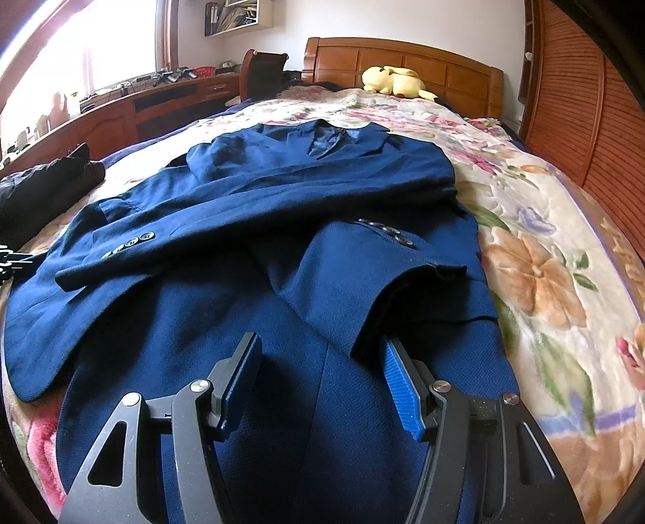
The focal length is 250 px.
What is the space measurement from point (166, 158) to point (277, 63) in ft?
4.728

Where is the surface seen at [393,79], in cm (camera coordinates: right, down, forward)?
(47.1, -125.2, 118.0)

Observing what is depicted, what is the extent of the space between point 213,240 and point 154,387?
11.2cm

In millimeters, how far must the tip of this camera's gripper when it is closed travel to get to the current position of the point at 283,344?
22

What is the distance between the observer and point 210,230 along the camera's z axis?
170mm

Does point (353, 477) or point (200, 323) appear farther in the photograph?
point (200, 323)

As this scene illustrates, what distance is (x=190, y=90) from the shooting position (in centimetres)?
114.3

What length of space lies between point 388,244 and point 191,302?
5.18 inches

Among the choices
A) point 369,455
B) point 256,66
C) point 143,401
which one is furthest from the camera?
point 256,66

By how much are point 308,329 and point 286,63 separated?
211.3cm

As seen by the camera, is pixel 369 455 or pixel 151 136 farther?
pixel 151 136

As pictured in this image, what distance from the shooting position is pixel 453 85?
1.140 metres

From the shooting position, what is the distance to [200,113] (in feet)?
4.322

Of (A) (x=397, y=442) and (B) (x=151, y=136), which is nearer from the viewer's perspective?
(A) (x=397, y=442)

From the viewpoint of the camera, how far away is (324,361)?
0.127 metres

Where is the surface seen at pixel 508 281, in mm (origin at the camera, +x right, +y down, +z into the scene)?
(198, 7, 207)

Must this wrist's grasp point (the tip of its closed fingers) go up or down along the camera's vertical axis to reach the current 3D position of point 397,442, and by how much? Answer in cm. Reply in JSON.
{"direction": "down", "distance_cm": 4.2}

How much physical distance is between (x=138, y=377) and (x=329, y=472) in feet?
0.376

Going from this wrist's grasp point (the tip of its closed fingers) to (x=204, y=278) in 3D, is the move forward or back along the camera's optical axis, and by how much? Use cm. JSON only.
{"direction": "forward", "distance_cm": 3.4}

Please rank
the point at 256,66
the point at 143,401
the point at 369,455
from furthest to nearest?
the point at 256,66
the point at 369,455
the point at 143,401

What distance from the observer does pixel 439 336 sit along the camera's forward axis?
136mm

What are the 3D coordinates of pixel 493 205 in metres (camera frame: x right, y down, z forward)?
(0.288, -0.114, 0.327)

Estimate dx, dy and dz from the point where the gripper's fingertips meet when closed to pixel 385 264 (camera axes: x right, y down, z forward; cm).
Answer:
(3.5, -4.2, 0.3)

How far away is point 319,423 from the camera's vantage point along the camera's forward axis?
0.335 ft

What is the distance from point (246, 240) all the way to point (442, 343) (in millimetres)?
154

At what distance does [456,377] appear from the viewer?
114mm

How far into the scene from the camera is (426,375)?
8.4 cm
